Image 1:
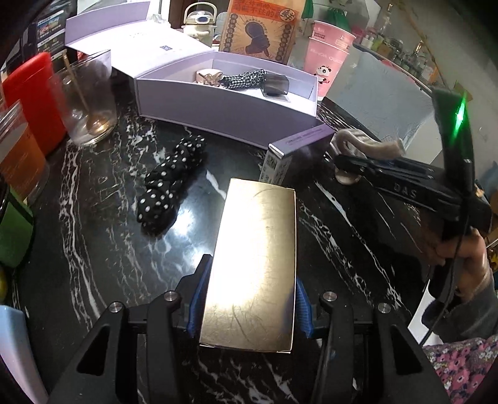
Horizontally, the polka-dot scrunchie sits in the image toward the left.
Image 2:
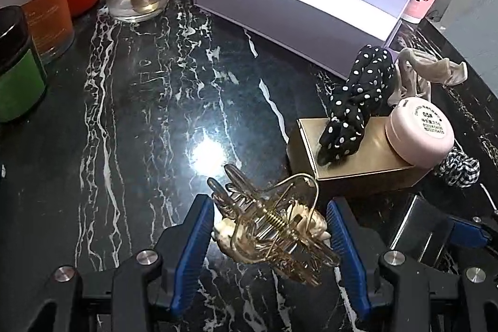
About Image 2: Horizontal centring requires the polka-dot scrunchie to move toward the left.
